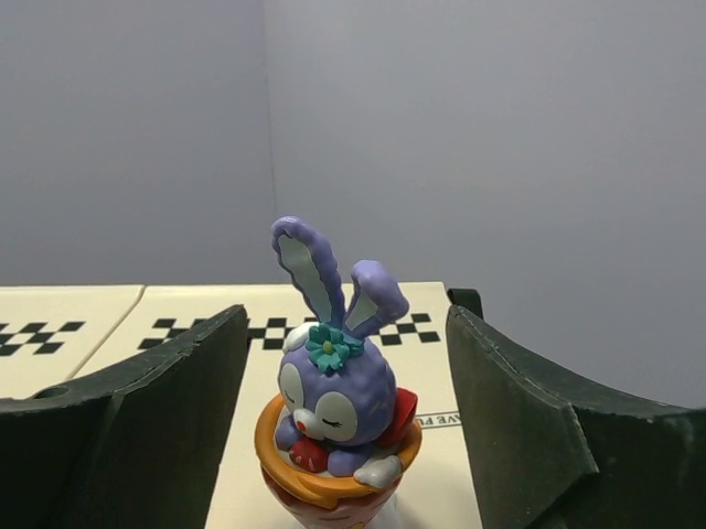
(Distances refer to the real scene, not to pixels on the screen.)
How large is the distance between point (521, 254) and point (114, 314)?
1.108ft

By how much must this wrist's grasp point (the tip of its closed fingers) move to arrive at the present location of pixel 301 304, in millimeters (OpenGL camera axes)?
(-38, -12, -163)

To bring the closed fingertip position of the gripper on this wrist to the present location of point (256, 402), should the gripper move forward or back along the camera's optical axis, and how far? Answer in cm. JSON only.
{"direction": "forward", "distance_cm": 6.7}

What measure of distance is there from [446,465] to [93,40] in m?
0.587

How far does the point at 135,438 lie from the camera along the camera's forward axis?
75 mm

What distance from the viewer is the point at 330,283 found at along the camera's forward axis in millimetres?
114

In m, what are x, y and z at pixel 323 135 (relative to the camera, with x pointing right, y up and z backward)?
(-0.049, 0.164, -0.556)

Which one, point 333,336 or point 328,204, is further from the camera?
point 328,204

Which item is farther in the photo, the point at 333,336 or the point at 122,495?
the point at 333,336

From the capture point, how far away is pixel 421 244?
1.578ft

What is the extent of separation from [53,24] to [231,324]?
1.800 feet

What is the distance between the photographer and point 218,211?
2.085ft

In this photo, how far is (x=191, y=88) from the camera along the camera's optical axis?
0.571 m

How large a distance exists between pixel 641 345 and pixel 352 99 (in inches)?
15.10

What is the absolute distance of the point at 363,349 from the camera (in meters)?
0.118

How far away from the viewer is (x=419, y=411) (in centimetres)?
21.3

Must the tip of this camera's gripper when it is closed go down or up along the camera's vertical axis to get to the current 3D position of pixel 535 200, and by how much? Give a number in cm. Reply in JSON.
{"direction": "up", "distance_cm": 7.4}

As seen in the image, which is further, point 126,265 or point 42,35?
point 126,265

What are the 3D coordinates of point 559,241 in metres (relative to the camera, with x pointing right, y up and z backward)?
(0.172, 0.018, -0.374)

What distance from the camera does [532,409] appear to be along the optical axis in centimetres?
7.2

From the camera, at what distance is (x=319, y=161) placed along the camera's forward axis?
0.578m

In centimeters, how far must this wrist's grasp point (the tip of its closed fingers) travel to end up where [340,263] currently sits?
45.0

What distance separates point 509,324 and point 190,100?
489mm

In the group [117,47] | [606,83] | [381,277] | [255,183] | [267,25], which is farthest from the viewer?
[255,183]

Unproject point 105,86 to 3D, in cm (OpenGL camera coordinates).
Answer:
(-30.9, 21.3, -51.7)

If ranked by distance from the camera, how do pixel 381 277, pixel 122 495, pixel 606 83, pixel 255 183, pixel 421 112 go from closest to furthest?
pixel 122 495 → pixel 381 277 → pixel 606 83 → pixel 421 112 → pixel 255 183

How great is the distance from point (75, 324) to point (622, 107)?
1.348 ft
